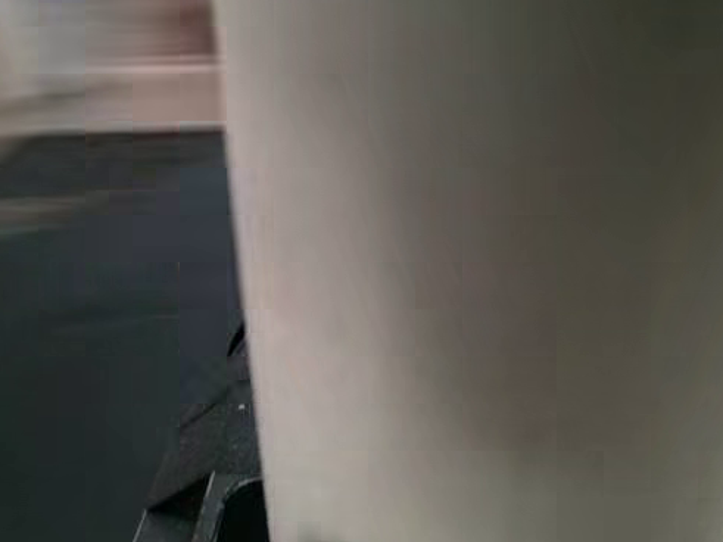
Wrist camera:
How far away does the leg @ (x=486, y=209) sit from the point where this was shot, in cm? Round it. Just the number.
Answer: 6
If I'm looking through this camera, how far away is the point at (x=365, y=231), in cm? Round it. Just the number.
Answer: 6
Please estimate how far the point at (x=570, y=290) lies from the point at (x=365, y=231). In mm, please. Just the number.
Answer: 24
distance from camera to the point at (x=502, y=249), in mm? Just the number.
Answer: 62
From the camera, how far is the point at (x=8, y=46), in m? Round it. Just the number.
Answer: 0.85
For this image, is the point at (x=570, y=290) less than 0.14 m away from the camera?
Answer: Yes.
